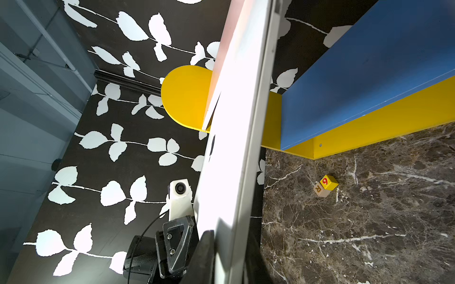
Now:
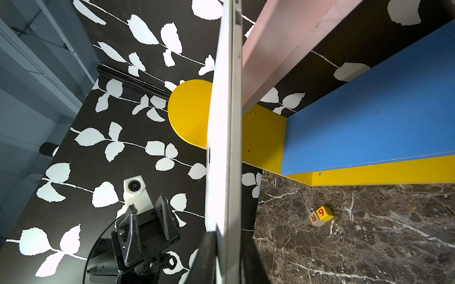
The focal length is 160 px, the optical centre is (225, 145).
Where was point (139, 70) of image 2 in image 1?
[134, 70]
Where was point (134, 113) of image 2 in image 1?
[133, 113]
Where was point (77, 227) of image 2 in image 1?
[89, 226]
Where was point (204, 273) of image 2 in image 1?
on the gripper
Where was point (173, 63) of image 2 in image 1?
[164, 57]
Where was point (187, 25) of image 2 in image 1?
[173, 14]
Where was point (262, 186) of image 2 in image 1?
[267, 171]
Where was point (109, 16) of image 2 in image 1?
[99, 18]
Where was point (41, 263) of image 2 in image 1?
[57, 262]
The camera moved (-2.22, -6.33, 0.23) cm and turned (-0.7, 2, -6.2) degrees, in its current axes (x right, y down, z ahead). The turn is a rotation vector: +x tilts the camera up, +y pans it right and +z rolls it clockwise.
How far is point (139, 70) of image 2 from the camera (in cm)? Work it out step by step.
In image 1: (134, 70)
Lens distortion: small, but non-square pixels can throw off triangulation
Depth ≈ 73.4 cm
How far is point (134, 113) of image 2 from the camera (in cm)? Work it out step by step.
In image 1: (133, 113)
Lens distortion: small
Without the rotation = (133, 113) rotated by (0.7, -2, 6.2) degrees = (129, 100)
Parallax in y = 100 − 113 = -13 px
Pixels from centre = 100 − 145 = -45 px
Depth = (focal length × move down − pixels from centre × move ahead) / parallax = (160 × (-6.33) − (-45) × 0.23) / (-13) = (-1012.8 − (-10.35)) / (-13) = -1002.45 / (-13) = 77.1 cm
